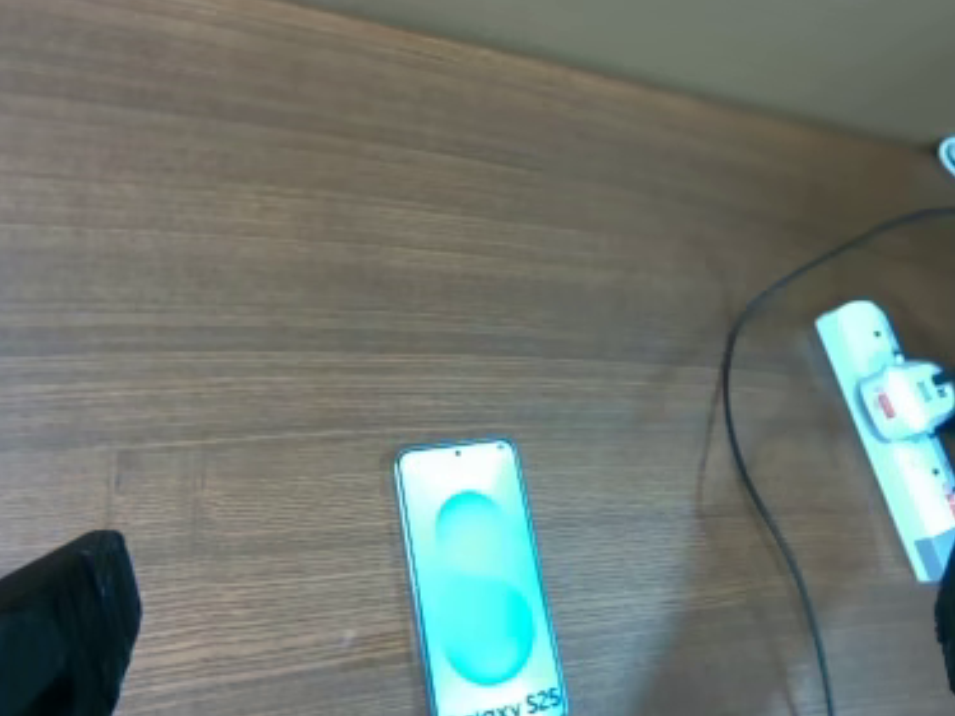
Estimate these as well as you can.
Is the phone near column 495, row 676 sitting left or right of the fingertips? left
Compute the distance along the gripper's forward axis from the finger tips to the phone. [cm] 20.9 centimetres
From the gripper's perspective, how far above or below its aim is the phone? [cm] down by 28.1 centimetres
